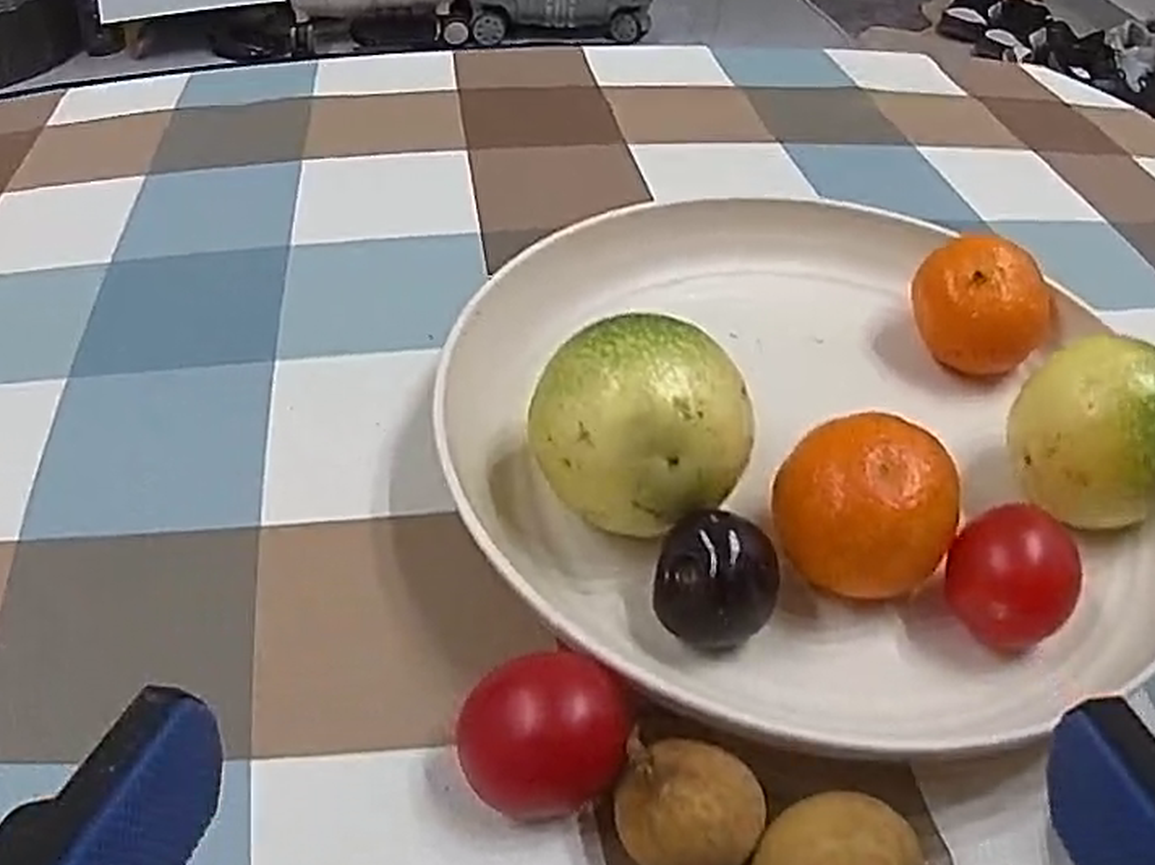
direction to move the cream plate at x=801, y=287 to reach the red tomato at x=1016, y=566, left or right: right
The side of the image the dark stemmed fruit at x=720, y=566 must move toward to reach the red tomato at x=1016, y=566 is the right.
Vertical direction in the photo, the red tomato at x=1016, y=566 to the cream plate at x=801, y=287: up.
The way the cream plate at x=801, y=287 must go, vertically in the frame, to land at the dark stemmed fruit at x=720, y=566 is down.
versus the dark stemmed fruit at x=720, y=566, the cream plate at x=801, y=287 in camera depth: farther
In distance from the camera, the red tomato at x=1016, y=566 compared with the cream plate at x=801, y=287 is closer.
